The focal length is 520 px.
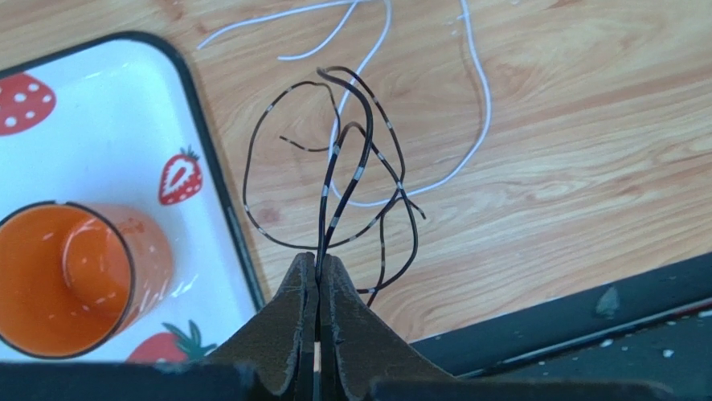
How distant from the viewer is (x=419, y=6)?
1.225ft

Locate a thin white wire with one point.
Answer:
[476,65]

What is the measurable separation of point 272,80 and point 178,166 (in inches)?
3.55

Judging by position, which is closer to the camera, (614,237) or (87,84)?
(87,84)

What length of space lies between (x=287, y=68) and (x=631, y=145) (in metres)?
0.250

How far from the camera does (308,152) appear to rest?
0.369 m

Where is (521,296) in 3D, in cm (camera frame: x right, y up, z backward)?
(11.6, -6.8, -37.7)

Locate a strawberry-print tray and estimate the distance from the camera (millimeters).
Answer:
[103,113], 357 millimeters

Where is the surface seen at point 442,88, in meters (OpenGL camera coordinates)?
(0.060, 0.079, -0.374)

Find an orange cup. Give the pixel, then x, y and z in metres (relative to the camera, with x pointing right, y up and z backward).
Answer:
[60,276], at (-0.202, -0.052, -0.341)

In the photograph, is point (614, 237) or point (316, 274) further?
point (614, 237)

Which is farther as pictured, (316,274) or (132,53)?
(132,53)

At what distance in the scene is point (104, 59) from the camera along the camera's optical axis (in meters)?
0.352

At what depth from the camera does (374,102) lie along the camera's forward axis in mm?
371

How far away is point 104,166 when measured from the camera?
1.173ft

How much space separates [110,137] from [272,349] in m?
0.329

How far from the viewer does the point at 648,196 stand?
382 millimetres

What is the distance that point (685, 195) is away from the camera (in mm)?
383

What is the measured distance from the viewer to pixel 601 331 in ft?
1.290

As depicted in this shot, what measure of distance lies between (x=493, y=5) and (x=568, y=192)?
14.3cm
